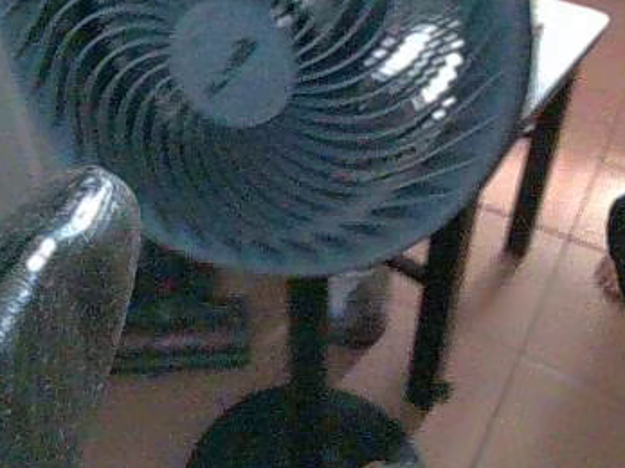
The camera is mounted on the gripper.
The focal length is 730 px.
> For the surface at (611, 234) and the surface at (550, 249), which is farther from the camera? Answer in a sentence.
The surface at (550, 249) is the more distant one.
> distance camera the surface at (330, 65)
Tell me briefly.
Somewhere near 0.309m.
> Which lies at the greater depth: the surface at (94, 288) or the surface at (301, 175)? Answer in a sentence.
I'd go with the surface at (301, 175).
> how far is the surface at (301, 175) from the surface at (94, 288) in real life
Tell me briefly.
0.265m or so.
